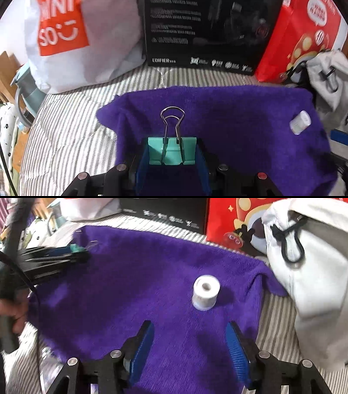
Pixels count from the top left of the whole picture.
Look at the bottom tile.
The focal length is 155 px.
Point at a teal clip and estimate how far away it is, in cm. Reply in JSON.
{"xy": [75, 248], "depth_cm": 20.3}
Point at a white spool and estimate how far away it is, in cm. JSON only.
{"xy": [205, 295], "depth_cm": 16.5}
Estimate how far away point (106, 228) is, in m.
0.234
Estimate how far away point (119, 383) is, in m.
0.054
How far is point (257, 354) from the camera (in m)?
0.072
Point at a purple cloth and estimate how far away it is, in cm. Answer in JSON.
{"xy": [136, 289], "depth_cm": 20.3}
